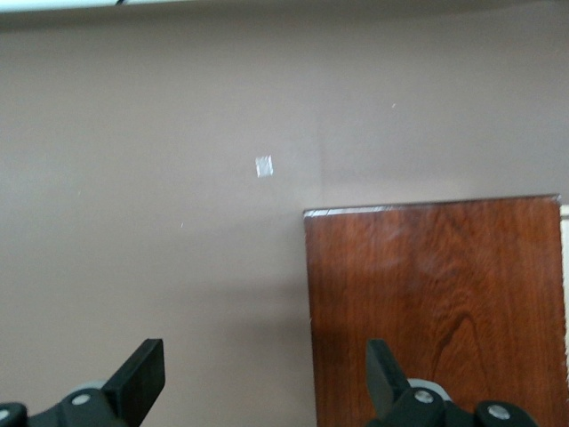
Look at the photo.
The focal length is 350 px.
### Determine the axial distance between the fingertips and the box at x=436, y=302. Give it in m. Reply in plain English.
The fingertips would draw even with the box at x=436, y=302 after a forward move of 0.178 m.

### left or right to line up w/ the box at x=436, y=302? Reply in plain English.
Relative to the end effector, the box at x=436, y=302 falls on the right.

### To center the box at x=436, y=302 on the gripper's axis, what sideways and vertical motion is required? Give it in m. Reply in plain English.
Aligning the claw with the box at x=436, y=302 in the gripper frame takes 0.160 m right and 0.040 m down.

